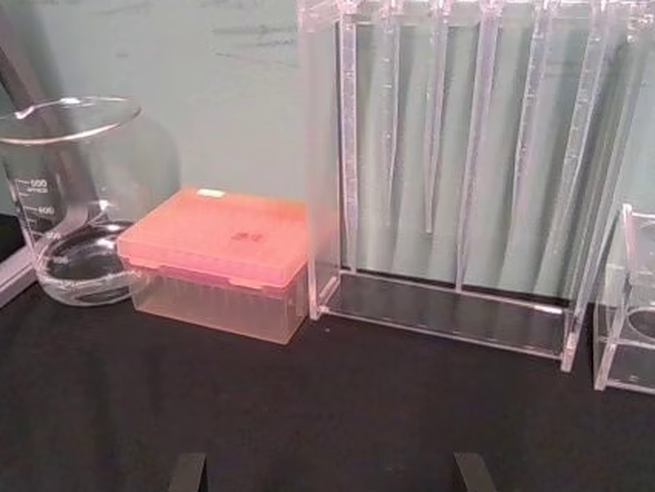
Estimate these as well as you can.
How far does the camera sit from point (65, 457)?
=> 0.284 m
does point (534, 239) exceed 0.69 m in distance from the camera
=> nope
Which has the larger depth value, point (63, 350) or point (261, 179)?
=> point (261, 179)
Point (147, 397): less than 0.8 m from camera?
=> yep
